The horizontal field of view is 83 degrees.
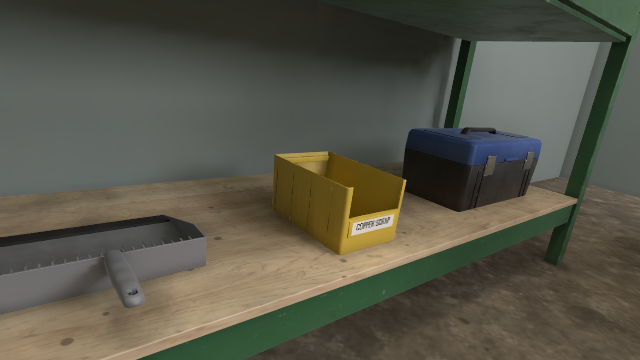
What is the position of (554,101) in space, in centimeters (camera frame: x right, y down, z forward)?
(146.8, -49.1, 228.6)

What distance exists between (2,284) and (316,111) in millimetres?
911

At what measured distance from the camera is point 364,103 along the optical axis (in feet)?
4.26

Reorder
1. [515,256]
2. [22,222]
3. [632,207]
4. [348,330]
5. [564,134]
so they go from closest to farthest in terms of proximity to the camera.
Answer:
[22,222] < [348,330] < [515,256] < [632,207] < [564,134]

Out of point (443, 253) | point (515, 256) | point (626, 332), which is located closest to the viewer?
point (443, 253)

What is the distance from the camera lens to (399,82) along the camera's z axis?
1.38m

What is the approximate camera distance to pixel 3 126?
2.364 feet

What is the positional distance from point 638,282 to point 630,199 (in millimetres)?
1427

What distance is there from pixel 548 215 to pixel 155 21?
46.18 inches

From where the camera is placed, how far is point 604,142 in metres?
2.49

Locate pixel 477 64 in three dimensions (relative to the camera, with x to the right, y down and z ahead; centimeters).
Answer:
(71.4, -52.4, 165.6)

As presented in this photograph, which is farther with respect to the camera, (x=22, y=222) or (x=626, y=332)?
(x=626, y=332)

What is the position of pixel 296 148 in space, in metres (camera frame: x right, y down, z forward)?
(-0.075, -0.101, 1.172)

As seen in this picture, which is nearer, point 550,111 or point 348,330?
point 348,330

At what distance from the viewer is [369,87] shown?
4.232ft

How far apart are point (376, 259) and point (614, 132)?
264.2 centimetres

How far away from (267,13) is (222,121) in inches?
12.39

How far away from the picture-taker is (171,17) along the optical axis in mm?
846

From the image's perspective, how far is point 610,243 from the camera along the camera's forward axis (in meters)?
1.52

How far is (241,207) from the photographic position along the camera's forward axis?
792mm

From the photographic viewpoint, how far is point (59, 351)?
1.210 ft

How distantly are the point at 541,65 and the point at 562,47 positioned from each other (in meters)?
0.24

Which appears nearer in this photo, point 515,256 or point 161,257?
point 161,257
